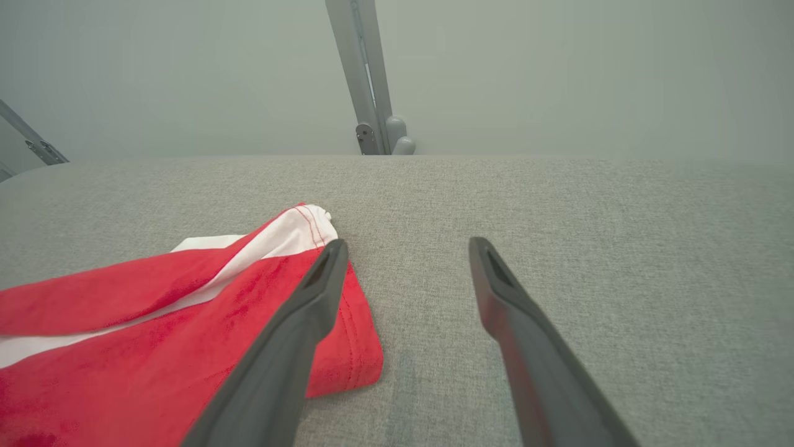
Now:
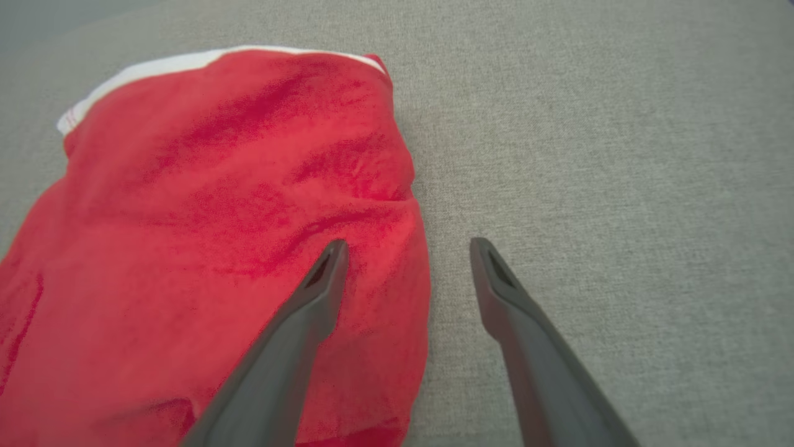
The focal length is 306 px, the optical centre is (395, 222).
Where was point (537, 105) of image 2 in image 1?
[703, 423]
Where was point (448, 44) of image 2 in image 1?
[592, 310]
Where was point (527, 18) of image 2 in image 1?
[676, 292]
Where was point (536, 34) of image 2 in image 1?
[689, 317]
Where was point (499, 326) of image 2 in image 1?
on the gripper
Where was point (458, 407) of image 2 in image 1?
out of view
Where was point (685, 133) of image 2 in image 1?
out of view
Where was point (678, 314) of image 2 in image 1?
out of view
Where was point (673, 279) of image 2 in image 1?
out of view
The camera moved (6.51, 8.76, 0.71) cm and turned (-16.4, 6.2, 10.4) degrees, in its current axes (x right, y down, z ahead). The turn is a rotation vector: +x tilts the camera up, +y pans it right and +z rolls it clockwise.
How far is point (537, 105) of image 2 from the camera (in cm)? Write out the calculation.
Same point in image 1: (703, 423)
Lens distortion: too large to triangulate
Depth ≈ 16.0 cm
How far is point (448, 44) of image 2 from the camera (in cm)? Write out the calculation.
Same point in image 1: (592, 310)
Lens distortion: small
Corrected for the turn = (592, 310) rotated by (16.4, -6.2, -10.4) degrees = (548, 187)
Parallax in y = 187 − 44 = 143 px
Pixels from centre = 187 − 222 = -35 px
Depth = (focal length × move down − pixels from centre × move ahead) ÷ parallax = (306 × 8.76 − (-35) × 0.71) ÷ 143 = (2680.56 − (-24.85)) ÷ 143 = 2705.41 ÷ 143 = 18.9 cm
